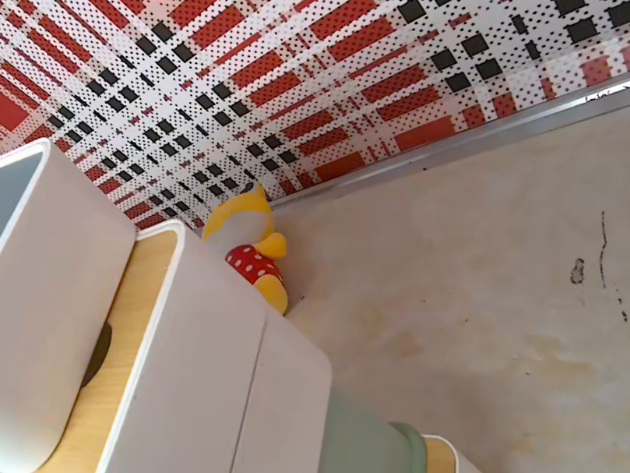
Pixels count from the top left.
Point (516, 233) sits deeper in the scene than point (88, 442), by 0.35 m.
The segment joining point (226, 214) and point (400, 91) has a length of 0.24 m.
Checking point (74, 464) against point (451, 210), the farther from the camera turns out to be point (451, 210).
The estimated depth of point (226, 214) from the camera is 0.66 m.
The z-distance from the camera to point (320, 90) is 0.64 m.
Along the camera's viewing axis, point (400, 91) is 0.64 m out.
